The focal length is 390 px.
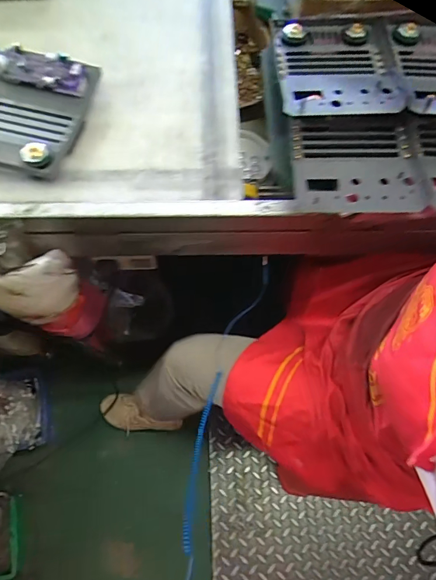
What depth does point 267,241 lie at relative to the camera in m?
0.542

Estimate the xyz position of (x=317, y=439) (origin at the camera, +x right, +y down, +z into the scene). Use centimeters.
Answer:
(14.3, 21.6, 55.4)

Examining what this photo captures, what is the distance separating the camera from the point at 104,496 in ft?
3.325

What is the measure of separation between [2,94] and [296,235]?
44.1 cm

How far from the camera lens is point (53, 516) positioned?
0.971 meters

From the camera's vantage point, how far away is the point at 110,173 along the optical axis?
49.8 cm

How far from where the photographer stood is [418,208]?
446 mm

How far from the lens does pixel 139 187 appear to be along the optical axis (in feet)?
1.602

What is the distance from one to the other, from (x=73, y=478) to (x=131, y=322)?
43.4 centimetres

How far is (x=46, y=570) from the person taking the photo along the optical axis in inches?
37.17

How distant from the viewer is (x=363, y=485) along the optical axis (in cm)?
54.3

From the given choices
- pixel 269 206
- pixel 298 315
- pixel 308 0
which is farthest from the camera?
pixel 298 315

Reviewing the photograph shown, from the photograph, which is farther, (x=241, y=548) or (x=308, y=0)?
(x=241, y=548)

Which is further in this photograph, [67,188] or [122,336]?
[122,336]

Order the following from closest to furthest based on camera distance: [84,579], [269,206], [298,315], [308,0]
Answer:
[269,206]
[308,0]
[298,315]
[84,579]

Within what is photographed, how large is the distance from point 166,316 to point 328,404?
66.0 centimetres

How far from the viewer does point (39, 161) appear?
1.565 feet

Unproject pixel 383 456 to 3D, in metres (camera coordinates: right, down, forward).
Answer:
(0.220, 0.222, 0.512)

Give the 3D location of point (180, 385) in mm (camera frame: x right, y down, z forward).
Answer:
(-67, 171, 690)

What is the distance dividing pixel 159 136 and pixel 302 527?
1013 millimetres

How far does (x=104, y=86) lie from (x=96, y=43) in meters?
0.121

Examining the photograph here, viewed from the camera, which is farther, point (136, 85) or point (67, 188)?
point (136, 85)

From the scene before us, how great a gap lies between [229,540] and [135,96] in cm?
103.1
